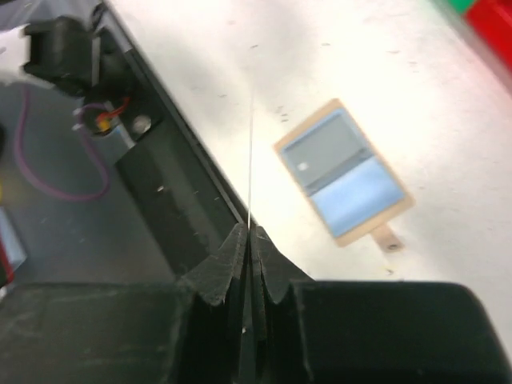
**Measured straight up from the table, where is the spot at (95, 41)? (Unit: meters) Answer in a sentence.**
Its height is 0.099 m.

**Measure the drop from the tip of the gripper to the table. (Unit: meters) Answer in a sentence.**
The tips are 0.268 m up.

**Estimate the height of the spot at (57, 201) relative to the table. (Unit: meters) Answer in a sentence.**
Its height is 0.000 m.

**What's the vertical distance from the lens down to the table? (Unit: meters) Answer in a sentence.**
It's 0.407 m up.

